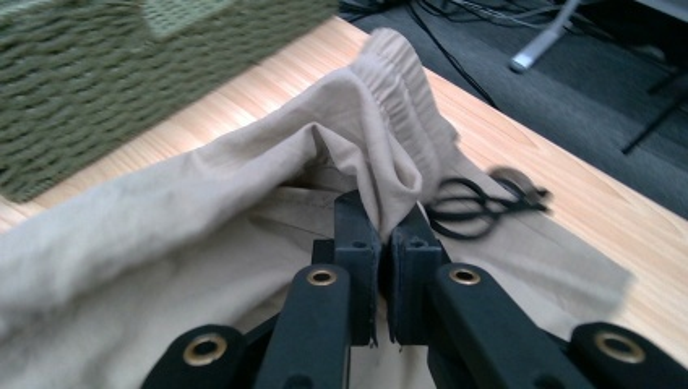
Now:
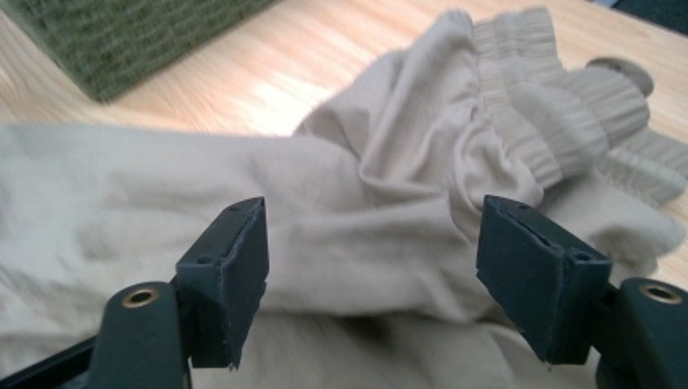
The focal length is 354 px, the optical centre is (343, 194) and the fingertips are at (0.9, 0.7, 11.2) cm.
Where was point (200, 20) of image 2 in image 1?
[131, 116]
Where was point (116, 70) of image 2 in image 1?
[35, 171]
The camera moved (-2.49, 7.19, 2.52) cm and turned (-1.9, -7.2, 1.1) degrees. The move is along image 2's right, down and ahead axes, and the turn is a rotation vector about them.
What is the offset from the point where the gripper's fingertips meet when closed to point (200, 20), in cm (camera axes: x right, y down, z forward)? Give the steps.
Same point in image 1: (131, 116)
Lens distortion: small
Without the rotation = (131, 116) rotated by (1.9, 7.2, -1.1) degrees = (185, 112)
Disparity in y = 112 − 20 = 92 px
Pixels from centre = 112 − 194 = -82 px
Depth = (focal length × move down − pixels from centre × move ahead) ÷ disparity = (354 × 7.19 − (-82) × 2.52) ÷ 92 = (2545.26 − (-206.64)) ÷ 92 = 2751.9 ÷ 92 = 29.9 cm
Right of the camera ≈ -12.2 cm
Down from the camera ≈ -14.9 cm
From the fingertips = (right, down, depth) − fingertips = (-12.2, -14.9, 29.9) − (0.9, 0.7, 11.2) = (-13.1, -15.6, 18.7) cm
Is that point where the fingertips would close? no
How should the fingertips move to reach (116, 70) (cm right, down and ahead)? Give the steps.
Same point in image 1: (35, 171)
Lens distortion: small
Without the rotation = (35, 171) rotated by (1.9, 7.2, -1.1) degrees = (105, 167)
Disparity in y = 167 − 70 = 97 px
Pixels from centre = 167 − 194 = -27 px
Depth = (focal length × move down − pixels from centre × move ahead) ÷ disparity = (354 × 7.19 − (-27) × 2.52) ÷ 97 = (2545.26 − (-68.04)) ÷ 97 = 2613.3 ÷ 97 = 26.9 cm
Right of the camera ≈ -17.4 cm
Down from the camera ≈ -9.6 cm
From the fingertips = (right, down, depth) − fingertips = (-17.4, -9.6, 26.9) − (0.9, 0.7, 11.2) = (-18.3, -10.3, 15.7) cm
Is that point where the fingertips would close? no
